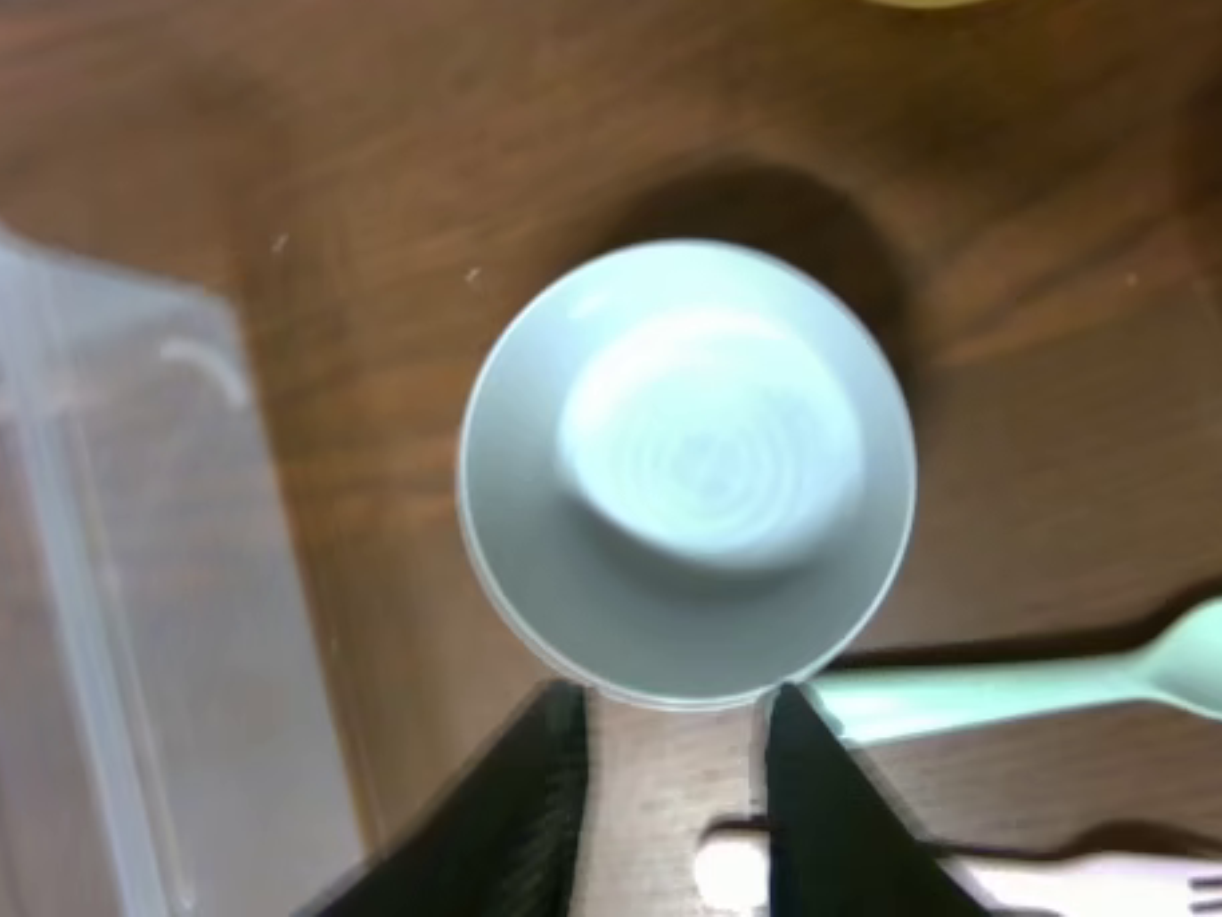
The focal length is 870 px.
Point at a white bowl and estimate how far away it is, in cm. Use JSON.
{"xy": [688, 461], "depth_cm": 26.8}
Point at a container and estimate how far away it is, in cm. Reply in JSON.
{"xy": [46, 503], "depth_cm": 20.8}
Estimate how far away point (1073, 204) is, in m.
0.24
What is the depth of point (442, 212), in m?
0.28
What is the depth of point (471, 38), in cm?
28.1
